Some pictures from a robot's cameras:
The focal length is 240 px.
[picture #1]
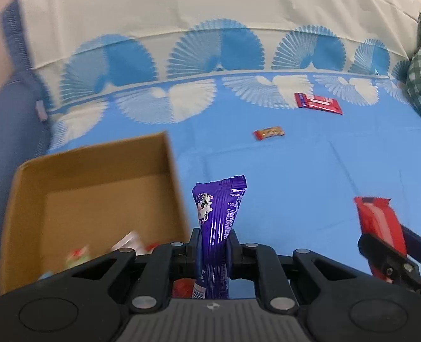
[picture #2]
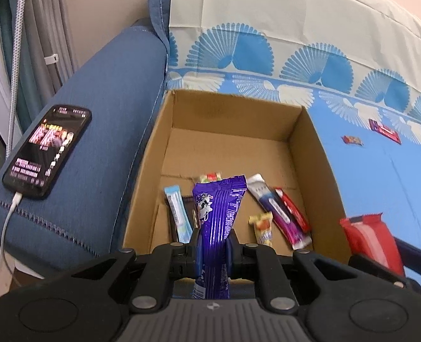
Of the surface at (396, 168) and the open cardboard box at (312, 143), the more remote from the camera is the surface at (396, 168).
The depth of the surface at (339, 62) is 64 centimetres.
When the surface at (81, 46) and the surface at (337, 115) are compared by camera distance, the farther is the surface at (81, 46).
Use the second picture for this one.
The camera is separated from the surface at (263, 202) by 40 centimetres.
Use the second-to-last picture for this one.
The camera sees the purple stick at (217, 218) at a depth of 14 centimetres.
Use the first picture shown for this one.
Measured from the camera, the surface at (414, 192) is 42 centimetres away.
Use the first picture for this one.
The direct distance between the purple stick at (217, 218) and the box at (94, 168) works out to 32 centimetres.
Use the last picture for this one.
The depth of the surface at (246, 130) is 51 centimetres.
